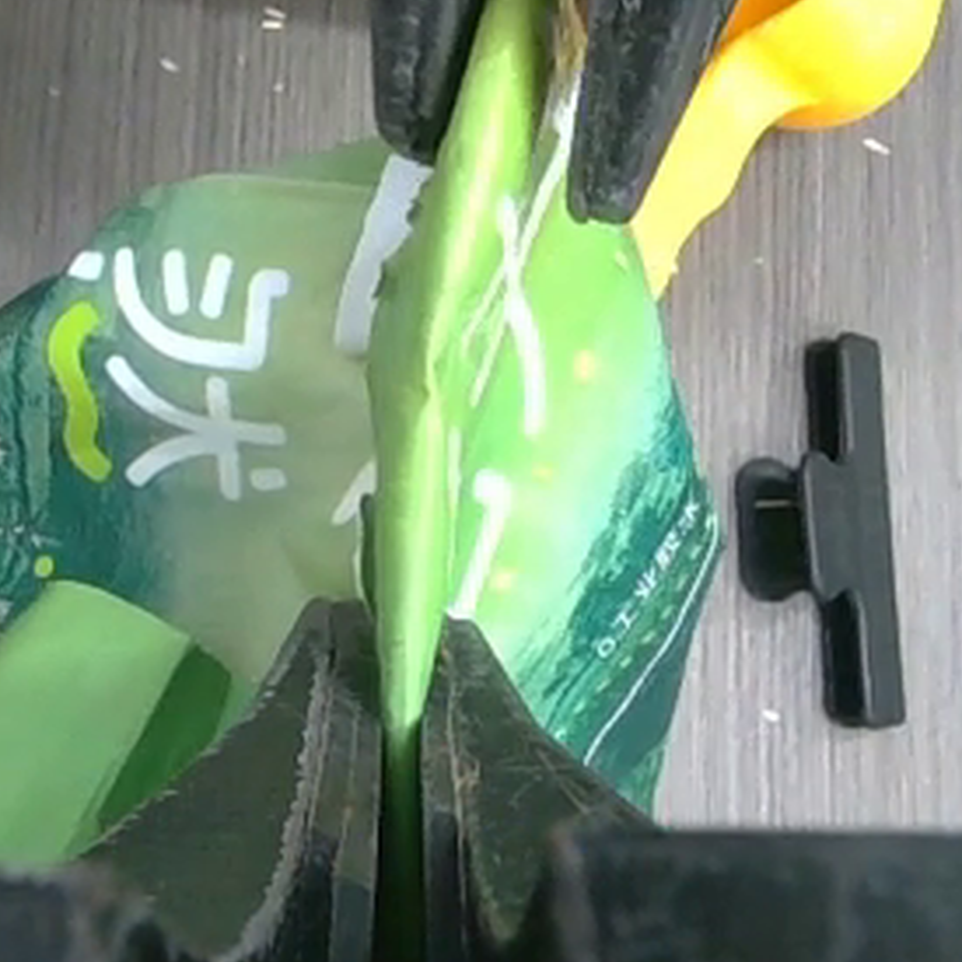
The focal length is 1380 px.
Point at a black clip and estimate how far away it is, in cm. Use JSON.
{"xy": [820, 515], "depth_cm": 33.5}
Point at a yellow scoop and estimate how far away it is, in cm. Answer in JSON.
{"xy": [834, 22], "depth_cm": 31.2}
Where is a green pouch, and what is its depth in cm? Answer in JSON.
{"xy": [82, 477], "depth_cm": 16.6}
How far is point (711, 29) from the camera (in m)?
0.121
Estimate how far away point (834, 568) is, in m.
0.335
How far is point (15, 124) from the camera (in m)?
0.293
